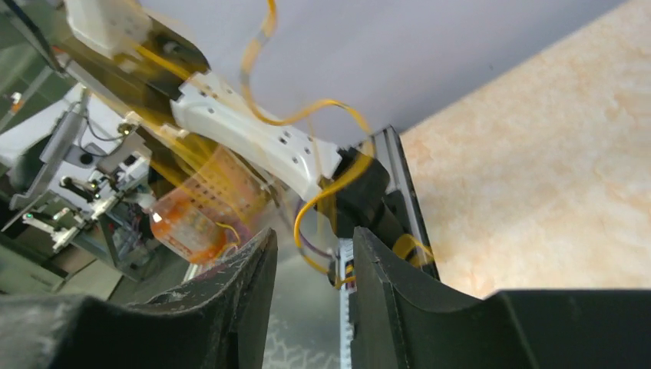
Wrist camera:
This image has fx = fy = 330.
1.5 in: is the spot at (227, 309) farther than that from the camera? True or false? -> true
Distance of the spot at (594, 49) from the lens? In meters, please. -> roughly 0.470 m
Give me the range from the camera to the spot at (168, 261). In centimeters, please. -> roughly 314.5 cm
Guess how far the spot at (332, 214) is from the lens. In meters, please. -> roughly 0.384 m
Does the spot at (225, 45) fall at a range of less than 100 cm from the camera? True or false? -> true
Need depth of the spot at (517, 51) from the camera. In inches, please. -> roughly 23.2 in
